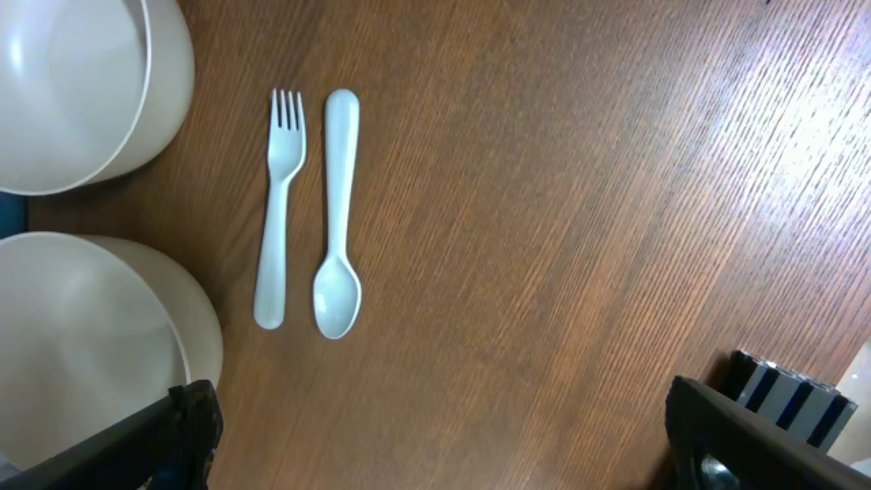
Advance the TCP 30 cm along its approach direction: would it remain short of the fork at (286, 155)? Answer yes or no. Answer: no
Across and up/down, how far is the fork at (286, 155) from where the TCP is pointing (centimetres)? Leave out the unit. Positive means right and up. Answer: -9.7, +0.3
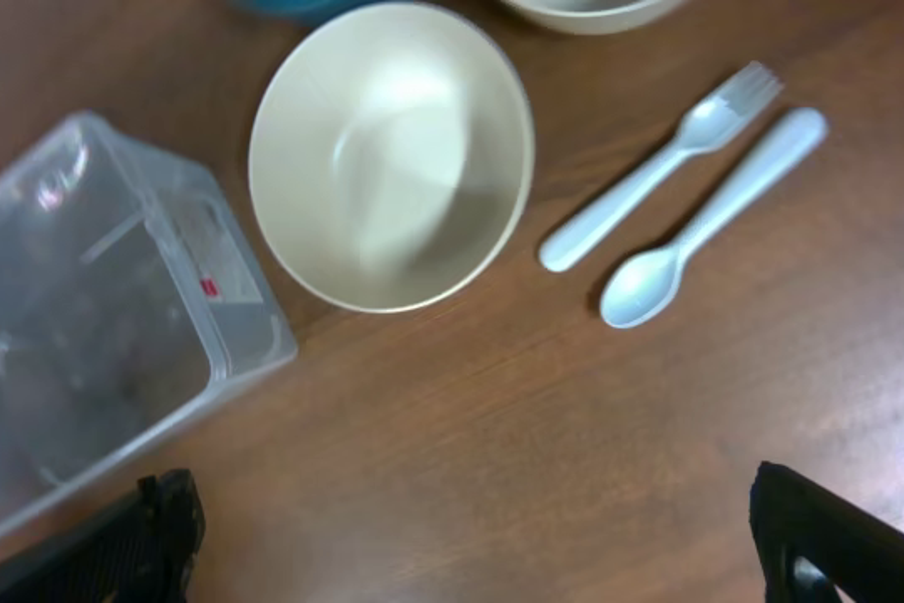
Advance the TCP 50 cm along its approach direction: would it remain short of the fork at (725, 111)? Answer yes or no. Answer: no
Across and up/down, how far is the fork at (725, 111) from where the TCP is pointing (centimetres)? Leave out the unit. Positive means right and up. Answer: +14.9, +4.1
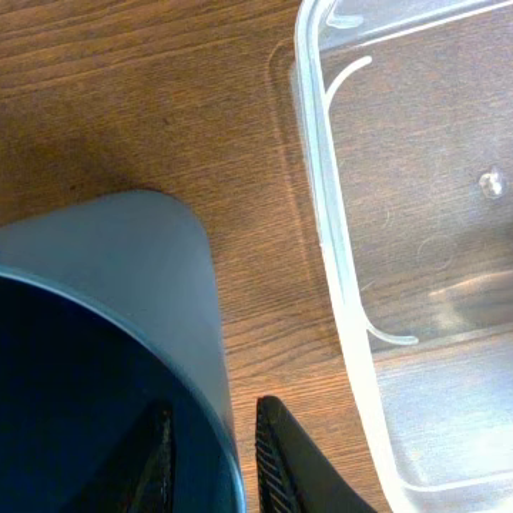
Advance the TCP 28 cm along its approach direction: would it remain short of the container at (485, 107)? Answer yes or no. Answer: no
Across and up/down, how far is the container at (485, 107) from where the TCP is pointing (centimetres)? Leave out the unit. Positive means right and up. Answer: +12.5, +4.1
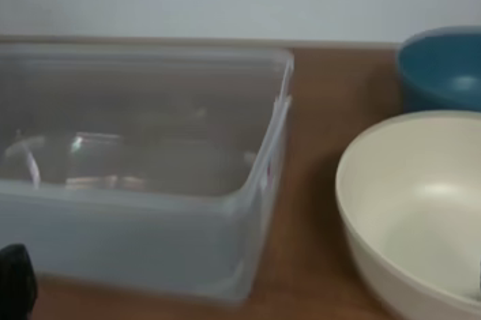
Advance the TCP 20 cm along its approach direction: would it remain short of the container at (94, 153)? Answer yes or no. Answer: yes
